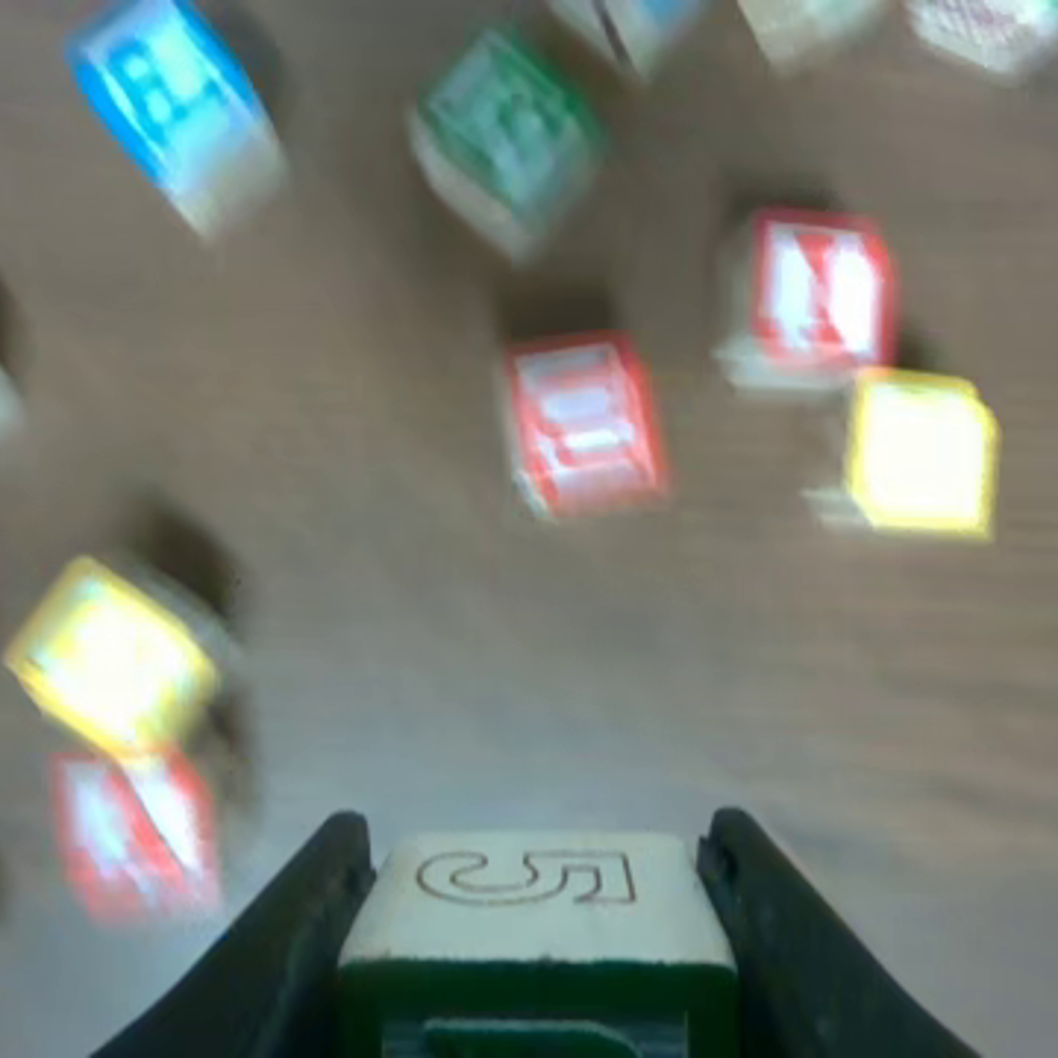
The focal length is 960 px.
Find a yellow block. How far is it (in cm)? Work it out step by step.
Location: (927, 439)
Opposite edges: (851, 446), (995, 458)
Size in pixels = sqrt((995 - 851)^2 + (458 - 446)^2) = 144 px
Actual size ≈ 3.5 cm
Distance from the camera = focal length * actual size / size in pixels = 960 * 3.5 / 144 = 23.3 cm
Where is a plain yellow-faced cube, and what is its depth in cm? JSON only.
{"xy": [110, 659], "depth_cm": 20.7}
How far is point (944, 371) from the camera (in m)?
0.25
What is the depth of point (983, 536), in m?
0.25
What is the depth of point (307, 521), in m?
0.24
